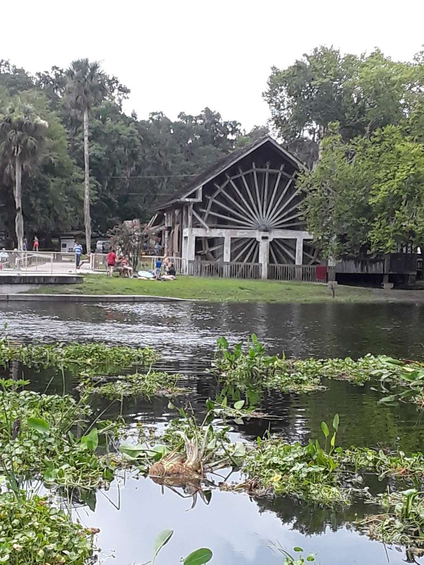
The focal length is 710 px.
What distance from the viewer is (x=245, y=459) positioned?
706cm

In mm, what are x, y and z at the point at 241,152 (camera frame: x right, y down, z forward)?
(1707, -7601, 41438)

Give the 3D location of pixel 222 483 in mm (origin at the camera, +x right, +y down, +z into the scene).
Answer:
(95, 1891, 6660)

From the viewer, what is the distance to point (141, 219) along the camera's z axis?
68.2 metres

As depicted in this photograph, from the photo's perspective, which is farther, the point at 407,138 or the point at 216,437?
the point at 407,138

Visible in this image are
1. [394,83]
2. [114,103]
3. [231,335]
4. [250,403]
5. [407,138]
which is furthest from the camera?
[114,103]

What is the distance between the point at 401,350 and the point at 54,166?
46.6 metres

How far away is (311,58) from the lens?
159 ft

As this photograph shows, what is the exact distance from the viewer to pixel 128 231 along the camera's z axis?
37438 mm

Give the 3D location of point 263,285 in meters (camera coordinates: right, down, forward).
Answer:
(2.58, 0.17, 35.53)

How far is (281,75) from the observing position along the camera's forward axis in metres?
49.9

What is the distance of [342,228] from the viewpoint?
36.0 meters

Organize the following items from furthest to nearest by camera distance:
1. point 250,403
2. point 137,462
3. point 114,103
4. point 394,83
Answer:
point 114,103
point 394,83
point 250,403
point 137,462

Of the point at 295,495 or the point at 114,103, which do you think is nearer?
the point at 295,495

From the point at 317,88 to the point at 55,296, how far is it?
27.2m

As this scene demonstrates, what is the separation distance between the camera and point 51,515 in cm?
505

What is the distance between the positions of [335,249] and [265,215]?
7.99 meters

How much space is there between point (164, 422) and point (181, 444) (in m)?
1.77

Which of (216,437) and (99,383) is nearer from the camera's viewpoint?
(216,437)

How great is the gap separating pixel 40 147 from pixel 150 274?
16.9 m

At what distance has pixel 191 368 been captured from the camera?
499 inches

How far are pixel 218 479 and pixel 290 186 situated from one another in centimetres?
3885

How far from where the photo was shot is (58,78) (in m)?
74.9
